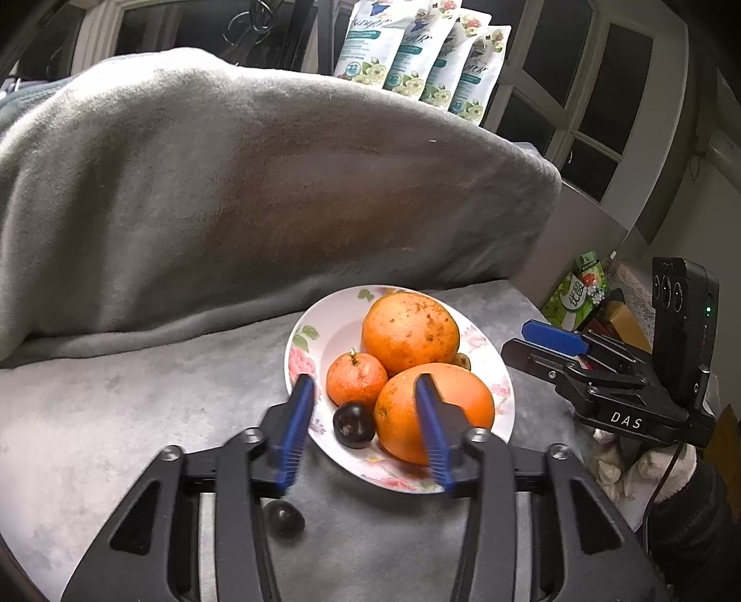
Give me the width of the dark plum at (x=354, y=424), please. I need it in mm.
Just about 24 millimeters.
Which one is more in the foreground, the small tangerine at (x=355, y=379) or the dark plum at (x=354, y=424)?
Closer: the dark plum
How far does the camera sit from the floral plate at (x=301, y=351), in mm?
It's roughly 191 millimeters from the lens.
